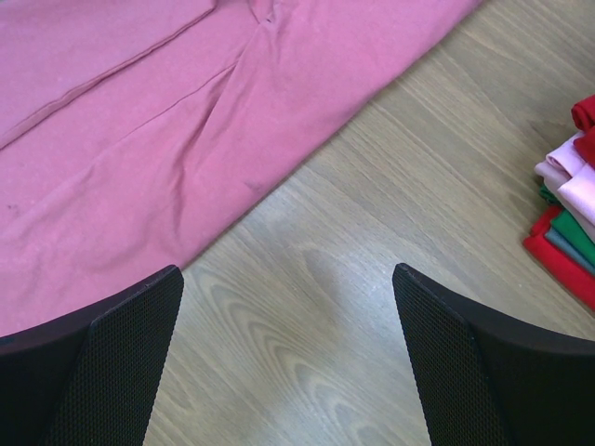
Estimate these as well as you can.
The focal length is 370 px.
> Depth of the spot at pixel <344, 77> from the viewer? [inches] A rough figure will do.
Approximately 12in.
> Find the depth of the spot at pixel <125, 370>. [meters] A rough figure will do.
The depth is 0.10m.
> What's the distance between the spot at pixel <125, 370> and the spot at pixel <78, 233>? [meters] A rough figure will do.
They're about 0.22m apart.
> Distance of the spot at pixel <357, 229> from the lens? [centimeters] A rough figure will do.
That's 28cm.
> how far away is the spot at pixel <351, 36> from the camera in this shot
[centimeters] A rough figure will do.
30cm, roughly.
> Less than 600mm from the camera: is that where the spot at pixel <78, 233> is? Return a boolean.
true
